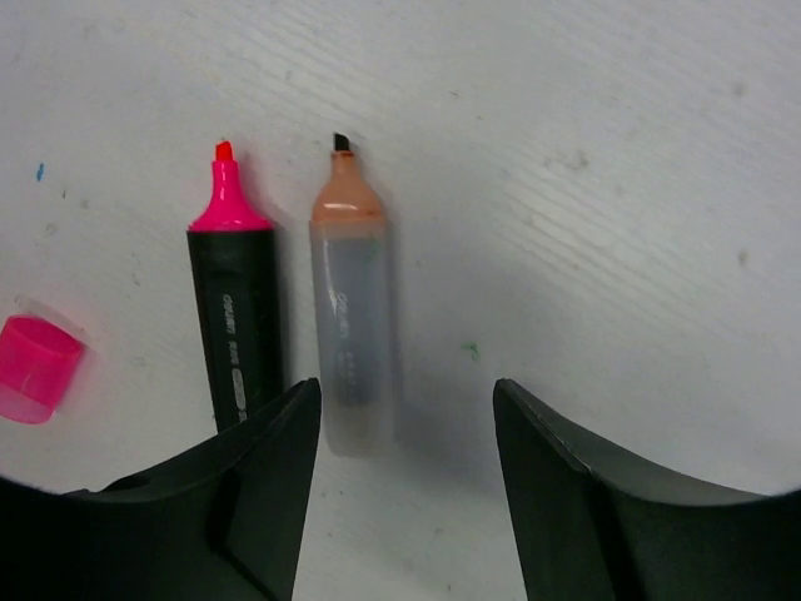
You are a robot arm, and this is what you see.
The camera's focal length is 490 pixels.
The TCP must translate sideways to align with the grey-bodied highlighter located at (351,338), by 1.7 cm to the left.
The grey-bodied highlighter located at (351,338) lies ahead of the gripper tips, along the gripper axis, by 0.9 cm.
